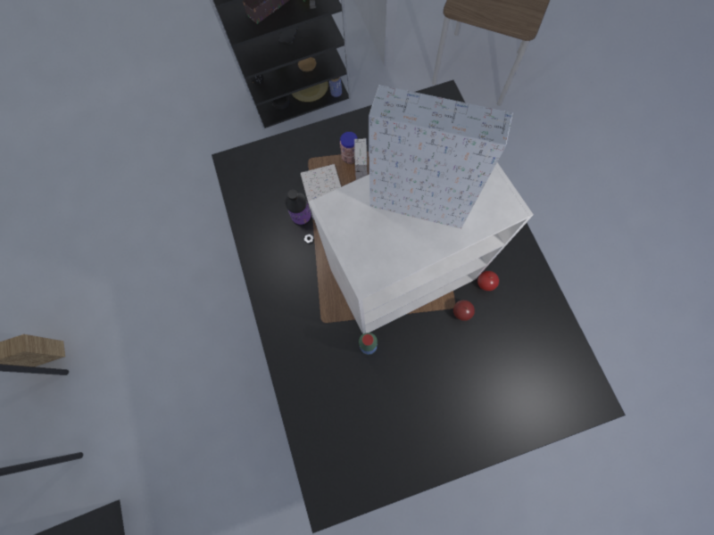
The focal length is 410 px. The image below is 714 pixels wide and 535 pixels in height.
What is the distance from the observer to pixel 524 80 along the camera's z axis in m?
2.294

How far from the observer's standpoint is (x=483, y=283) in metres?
1.261

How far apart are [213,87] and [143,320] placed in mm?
1365

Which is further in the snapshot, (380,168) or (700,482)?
(700,482)

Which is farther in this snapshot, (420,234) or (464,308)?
(464,308)

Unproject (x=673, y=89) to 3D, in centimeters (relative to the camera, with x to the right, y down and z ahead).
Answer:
(173.6, -97.7, 224.3)

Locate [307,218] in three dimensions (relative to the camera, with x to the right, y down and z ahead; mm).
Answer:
(-165, -162, 1363)

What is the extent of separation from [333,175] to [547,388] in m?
0.963

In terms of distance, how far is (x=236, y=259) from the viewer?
2.037 m

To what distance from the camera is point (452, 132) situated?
0.563 meters

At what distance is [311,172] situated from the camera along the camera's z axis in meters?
1.434

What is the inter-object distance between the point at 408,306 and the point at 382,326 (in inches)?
4.09

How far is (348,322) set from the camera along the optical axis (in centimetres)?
128.7

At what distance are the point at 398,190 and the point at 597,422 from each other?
0.950 metres

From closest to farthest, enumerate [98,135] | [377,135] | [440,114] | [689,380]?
[440,114] → [377,135] → [689,380] → [98,135]

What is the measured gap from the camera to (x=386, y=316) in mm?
1279

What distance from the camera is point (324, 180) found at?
1.423 m

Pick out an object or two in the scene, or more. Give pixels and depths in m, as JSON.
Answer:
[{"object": "bottle", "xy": [368, 343], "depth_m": 1.111}, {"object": "box", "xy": [361, 158], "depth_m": 1.261}]
